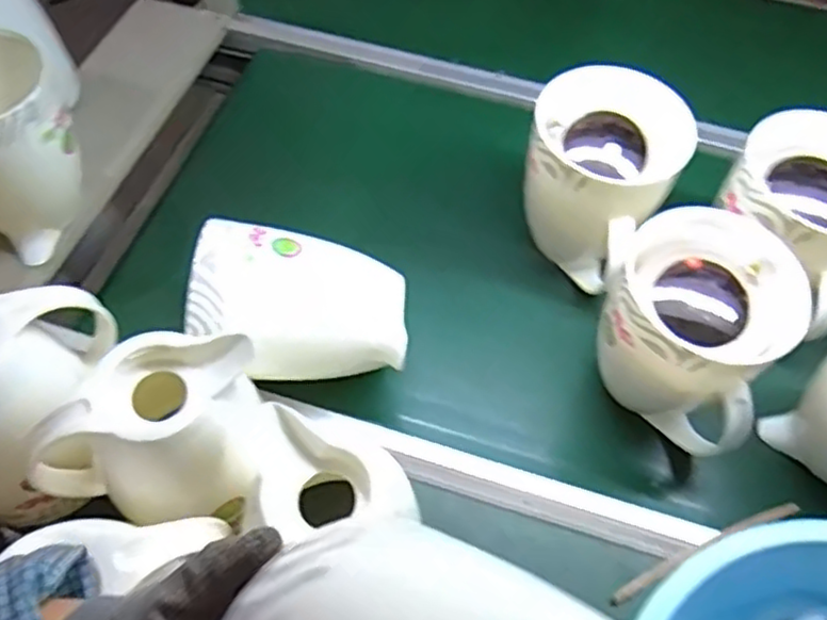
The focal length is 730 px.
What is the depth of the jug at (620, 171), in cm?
76.5
